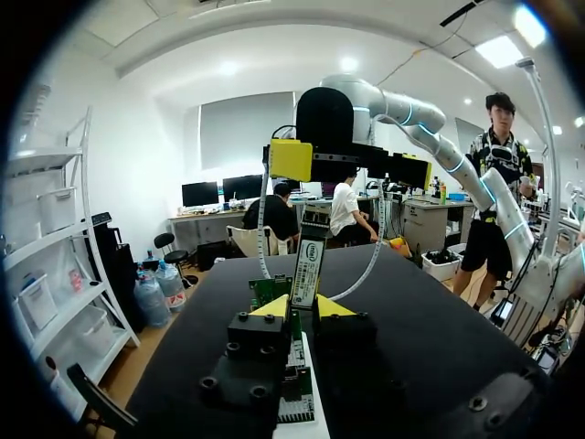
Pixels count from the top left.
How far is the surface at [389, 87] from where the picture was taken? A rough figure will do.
roughly 242 cm

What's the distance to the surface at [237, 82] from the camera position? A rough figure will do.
roughly 222 cm

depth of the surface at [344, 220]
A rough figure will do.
roughly 207 cm

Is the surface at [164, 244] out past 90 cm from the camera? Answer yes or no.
yes

